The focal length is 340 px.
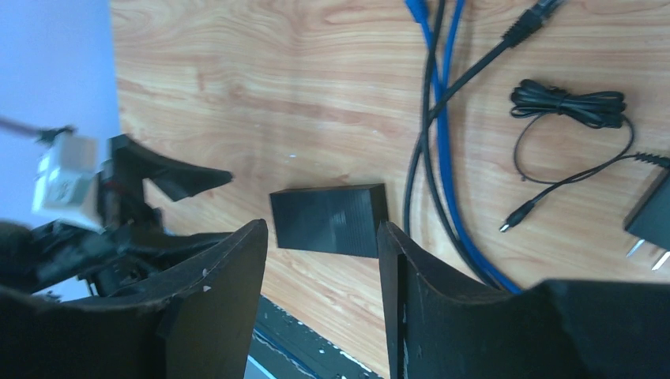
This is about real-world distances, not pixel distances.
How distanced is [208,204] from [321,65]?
0.300 metres

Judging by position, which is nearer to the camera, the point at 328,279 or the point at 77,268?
the point at 77,268

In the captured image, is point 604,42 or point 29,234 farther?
point 29,234

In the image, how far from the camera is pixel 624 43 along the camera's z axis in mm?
199

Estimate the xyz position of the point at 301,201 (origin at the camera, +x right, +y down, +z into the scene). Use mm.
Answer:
(-32, 15, 358)

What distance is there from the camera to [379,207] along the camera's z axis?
312mm

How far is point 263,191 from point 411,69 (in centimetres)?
24.2

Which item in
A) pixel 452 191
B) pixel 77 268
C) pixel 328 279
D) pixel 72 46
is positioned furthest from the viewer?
pixel 72 46

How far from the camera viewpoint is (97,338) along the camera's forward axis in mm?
47

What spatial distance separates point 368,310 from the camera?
1.180 ft

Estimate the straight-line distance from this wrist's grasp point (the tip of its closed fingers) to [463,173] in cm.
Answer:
16.9

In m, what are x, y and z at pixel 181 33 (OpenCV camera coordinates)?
(-0.224, -0.230, 0.501)

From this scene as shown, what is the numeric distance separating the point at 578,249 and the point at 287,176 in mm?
289

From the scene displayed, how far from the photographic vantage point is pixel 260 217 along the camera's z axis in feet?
1.487

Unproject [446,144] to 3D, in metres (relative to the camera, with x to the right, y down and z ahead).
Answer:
(0.092, -0.034, 0.270)

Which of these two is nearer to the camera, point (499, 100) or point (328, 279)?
point (499, 100)

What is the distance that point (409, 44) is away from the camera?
0.282 m

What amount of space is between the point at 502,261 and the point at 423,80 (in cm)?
15.5

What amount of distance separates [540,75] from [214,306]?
24.7 centimetres

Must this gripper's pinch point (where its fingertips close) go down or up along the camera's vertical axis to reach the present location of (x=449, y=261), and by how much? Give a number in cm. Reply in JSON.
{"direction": "down", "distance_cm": 4.6}

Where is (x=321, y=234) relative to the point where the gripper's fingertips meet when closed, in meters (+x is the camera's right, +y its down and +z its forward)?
(-0.005, 0.030, 0.198)

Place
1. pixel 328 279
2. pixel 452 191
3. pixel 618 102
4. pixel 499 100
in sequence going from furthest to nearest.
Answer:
pixel 328 279 → pixel 452 191 → pixel 499 100 → pixel 618 102

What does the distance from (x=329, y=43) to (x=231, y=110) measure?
183 millimetres

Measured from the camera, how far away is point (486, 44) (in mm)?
246

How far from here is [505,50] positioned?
23.8 cm

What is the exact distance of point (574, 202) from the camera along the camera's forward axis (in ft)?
0.746

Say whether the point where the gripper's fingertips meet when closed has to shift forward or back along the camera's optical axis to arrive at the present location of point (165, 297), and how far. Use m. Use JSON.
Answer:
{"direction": "back", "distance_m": 0.083}
